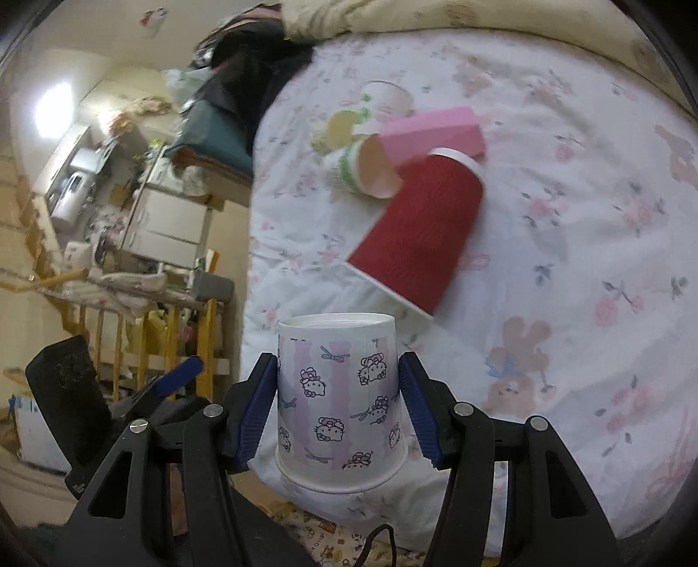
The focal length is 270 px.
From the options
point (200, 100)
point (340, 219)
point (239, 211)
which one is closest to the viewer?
point (340, 219)

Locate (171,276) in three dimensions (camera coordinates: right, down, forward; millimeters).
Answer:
(-1518, -126, 2107)

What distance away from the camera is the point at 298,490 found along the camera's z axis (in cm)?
25.4

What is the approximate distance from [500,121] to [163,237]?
8.768ft

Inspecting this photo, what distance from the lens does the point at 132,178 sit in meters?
2.21

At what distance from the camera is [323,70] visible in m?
0.49

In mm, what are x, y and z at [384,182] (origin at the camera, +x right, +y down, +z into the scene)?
(48, -111, 260)

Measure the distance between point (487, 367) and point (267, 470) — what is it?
0.31m

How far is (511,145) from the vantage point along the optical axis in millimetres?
193

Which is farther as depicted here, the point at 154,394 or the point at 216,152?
the point at 216,152

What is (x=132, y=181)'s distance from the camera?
2.18 m

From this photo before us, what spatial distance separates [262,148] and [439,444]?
62.5 cm

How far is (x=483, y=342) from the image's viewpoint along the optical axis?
18.7 centimetres

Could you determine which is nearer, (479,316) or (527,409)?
(527,409)

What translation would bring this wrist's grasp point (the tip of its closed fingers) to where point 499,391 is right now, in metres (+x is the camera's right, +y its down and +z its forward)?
(0.120, 0.040, 0.036)

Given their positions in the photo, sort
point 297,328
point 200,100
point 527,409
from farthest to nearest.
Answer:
point 200,100
point 527,409
point 297,328

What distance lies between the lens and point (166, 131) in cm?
212.7

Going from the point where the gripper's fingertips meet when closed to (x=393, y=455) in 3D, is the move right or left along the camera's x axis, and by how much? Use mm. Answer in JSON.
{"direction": "right", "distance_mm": 22}

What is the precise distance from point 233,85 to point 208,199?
0.59 metres

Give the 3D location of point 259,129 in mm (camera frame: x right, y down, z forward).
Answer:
(-198, -405, 570)

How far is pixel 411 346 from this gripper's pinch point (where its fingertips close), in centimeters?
12.5

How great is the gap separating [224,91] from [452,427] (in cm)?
79.2

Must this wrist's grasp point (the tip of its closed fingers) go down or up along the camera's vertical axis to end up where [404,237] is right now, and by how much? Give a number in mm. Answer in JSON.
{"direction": "up", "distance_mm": 73}

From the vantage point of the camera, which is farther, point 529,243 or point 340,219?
point 340,219

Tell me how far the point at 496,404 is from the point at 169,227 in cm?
276.9

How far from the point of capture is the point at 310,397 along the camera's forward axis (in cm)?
9.6

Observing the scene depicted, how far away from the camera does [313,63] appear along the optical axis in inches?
22.25
